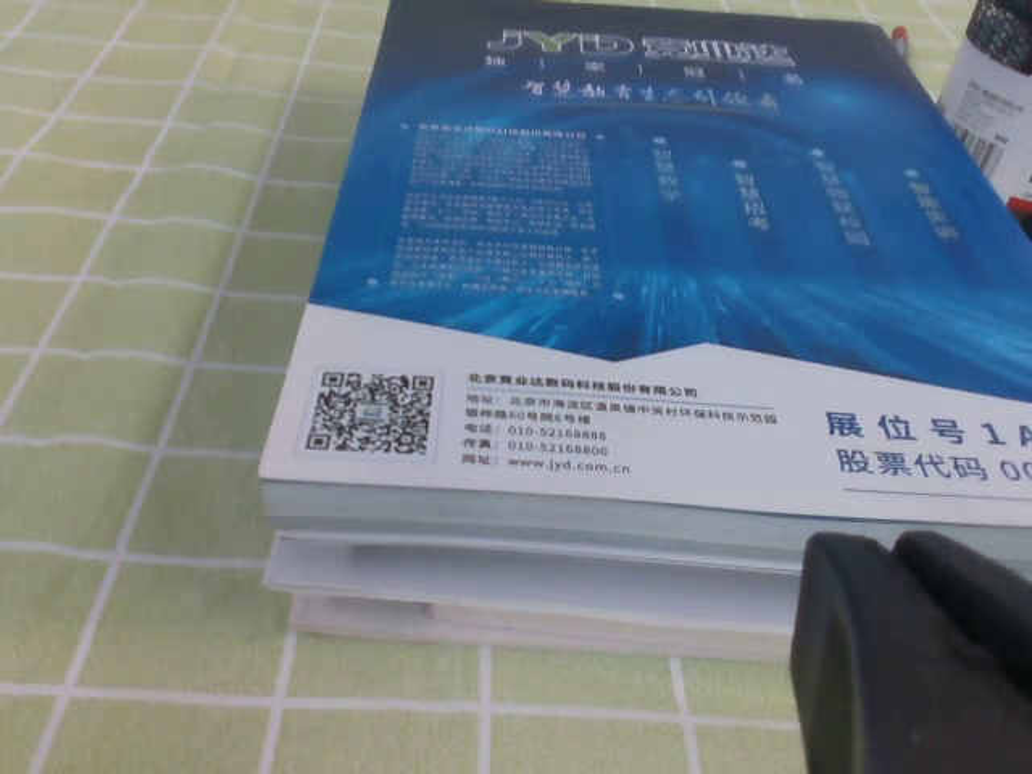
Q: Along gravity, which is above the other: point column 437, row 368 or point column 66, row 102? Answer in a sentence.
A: It's point column 437, row 368.
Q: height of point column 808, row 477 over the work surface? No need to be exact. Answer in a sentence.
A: It's 2 in up.
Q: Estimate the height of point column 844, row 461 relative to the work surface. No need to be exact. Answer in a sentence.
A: Its height is 2 in.
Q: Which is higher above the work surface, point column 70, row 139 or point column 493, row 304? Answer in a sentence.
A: It's point column 493, row 304.
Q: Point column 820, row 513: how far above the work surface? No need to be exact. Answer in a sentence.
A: It's 2 in up.
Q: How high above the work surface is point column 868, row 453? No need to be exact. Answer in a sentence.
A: Its height is 2 in.
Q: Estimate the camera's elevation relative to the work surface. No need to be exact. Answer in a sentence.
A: It's 8 in up.
